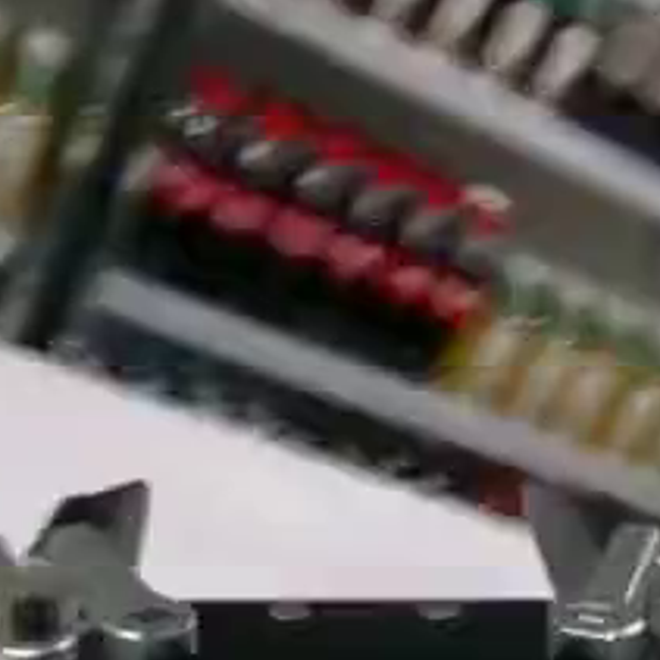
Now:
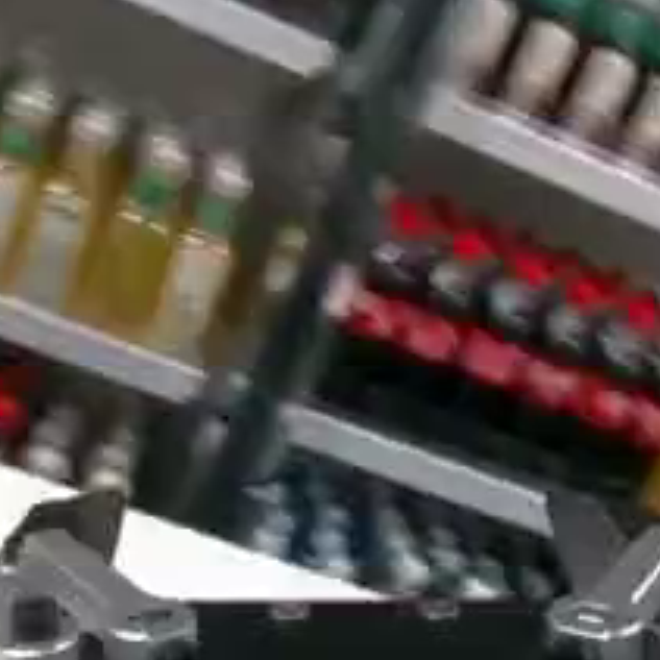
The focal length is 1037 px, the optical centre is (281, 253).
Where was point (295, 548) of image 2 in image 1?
hidden
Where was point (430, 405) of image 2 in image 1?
[236, 275]
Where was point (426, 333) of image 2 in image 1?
[236, 207]
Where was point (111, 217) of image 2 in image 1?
out of view
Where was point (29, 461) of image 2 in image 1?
out of view
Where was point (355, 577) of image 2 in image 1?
hidden
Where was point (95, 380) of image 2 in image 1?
out of view
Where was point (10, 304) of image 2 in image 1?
out of view
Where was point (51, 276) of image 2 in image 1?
out of view
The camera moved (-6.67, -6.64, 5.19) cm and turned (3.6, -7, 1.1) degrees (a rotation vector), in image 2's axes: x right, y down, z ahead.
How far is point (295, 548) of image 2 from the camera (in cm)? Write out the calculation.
Match in image 1: hidden, so can't triangulate
Estimated depth: about 117.9 cm
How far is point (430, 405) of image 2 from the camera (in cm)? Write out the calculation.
Match in image 1: (236, 275)
Lens distortion: small
Without the rotation = (236, 275) rotated by (-3.6, 7, -1.1) degrees = (364, 340)
Shift in x = 364 - 430 = -66 px
Pixels from centre = 364 - 281 = 83 px
Depth = (focal length * move right - pixels from centre * move ahead) / shift = (1037 * (-6.67) - 83 * 5.19) / (-66) = (-6916.79 - 430.77) / (-66) = -7347.56 / (-66) = 111.3 cm
